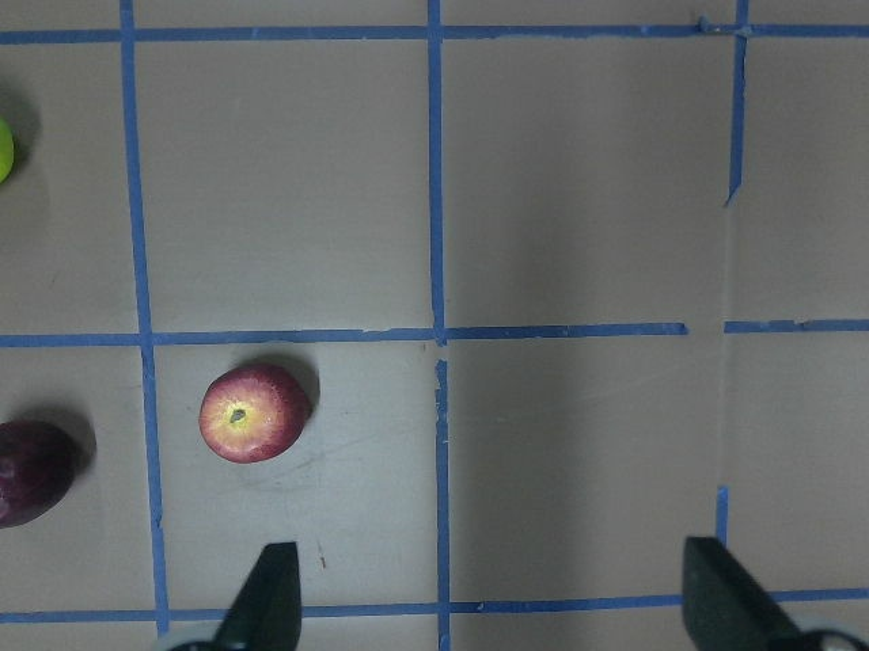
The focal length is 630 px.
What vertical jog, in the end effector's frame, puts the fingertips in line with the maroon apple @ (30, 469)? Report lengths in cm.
Go 8.0 cm down.

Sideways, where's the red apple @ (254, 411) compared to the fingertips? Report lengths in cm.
Just about 14.8 cm to the left.

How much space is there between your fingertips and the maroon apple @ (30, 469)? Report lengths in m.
Distance is 0.435 m.

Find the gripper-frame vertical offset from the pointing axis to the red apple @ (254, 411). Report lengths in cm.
Move the gripper 3.7 cm down.

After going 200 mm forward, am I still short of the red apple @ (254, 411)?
Yes.

